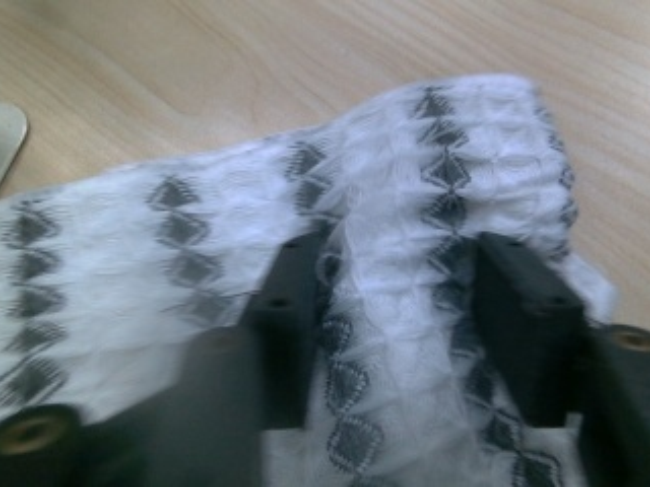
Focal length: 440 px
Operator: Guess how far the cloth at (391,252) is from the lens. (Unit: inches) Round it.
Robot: 4 in
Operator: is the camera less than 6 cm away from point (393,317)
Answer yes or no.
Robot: no
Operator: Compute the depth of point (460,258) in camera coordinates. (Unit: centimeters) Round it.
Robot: 9 cm
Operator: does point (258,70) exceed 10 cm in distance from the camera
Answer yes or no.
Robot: yes
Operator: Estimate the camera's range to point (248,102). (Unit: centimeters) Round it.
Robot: 14 cm
